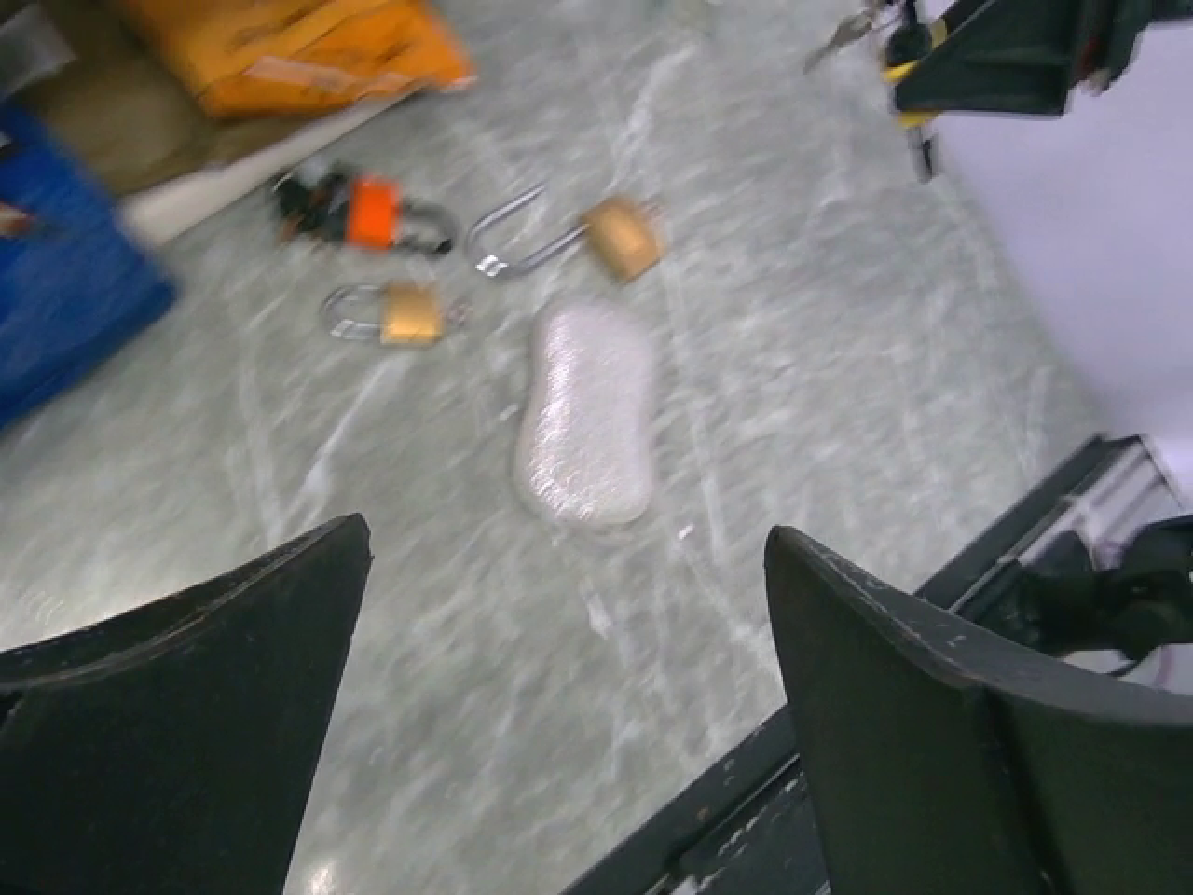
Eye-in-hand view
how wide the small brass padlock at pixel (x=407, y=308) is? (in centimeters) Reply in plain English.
roughly 3.5 centimeters

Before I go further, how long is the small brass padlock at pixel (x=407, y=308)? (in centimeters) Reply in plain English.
It measures roughly 7.0 centimeters.

